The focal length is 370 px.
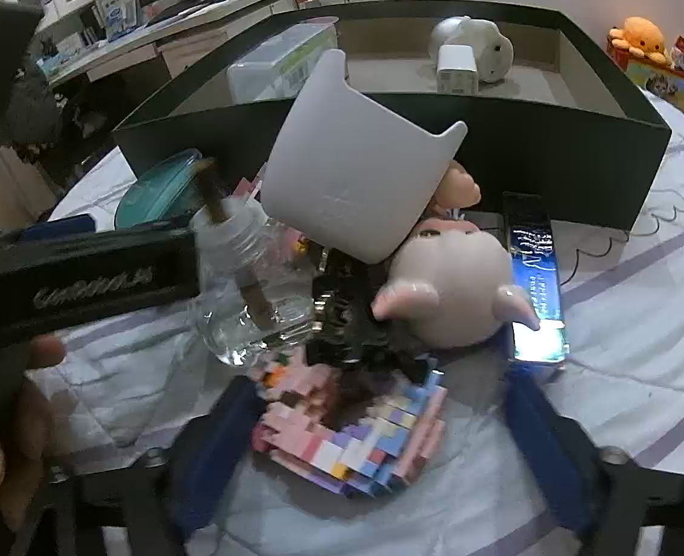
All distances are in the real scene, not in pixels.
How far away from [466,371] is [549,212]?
8.6cm

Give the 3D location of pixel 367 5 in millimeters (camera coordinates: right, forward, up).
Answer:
(17, 279, 254)

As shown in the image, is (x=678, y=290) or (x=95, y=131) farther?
(x=95, y=131)

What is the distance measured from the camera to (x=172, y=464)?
0.230 ft

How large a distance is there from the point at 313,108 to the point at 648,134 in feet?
0.41

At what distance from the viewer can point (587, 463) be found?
0.199 feet

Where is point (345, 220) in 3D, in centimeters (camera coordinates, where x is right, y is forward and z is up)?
(0.1, 10.7, 1.7)

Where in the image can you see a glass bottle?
[249,287]

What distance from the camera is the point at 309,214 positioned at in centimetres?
10.6

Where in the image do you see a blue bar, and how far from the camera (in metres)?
(534, 281), 0.116 metres

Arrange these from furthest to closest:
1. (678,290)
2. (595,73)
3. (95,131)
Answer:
(95,131) > (595,73) > (678,290)

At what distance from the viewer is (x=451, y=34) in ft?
0.75

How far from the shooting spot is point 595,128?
0.11 meters

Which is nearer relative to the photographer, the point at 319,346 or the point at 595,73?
the point at 319,346

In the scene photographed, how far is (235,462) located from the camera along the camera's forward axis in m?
0.09

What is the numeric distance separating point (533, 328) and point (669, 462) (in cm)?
7.1

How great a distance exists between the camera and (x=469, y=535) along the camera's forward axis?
81mm

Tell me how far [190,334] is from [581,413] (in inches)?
5.82

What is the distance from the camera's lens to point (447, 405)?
0.11 meters
